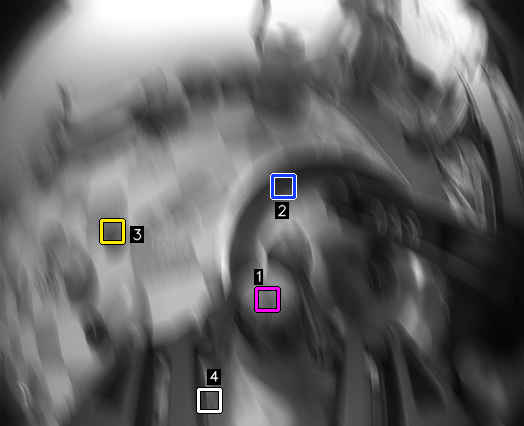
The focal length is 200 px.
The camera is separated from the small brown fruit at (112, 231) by 5.9 inches.
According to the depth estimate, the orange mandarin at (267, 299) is 3.9 inches from the camera.
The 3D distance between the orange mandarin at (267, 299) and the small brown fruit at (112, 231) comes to 6.2 inches.
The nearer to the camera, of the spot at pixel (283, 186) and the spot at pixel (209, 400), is the spot at pixel (209, 400).
